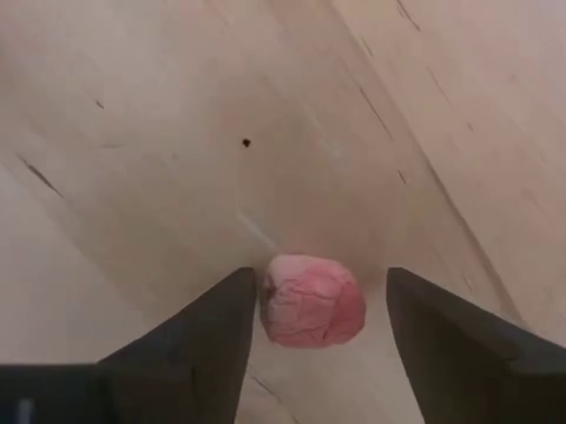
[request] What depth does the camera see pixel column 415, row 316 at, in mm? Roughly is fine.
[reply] 86mm
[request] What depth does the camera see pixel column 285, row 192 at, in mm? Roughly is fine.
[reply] 104mm
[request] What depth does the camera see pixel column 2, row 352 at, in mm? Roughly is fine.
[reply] 106mm
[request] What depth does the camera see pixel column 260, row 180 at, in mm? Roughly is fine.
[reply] 103mm
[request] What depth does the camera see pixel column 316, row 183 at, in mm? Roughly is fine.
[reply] 104mm
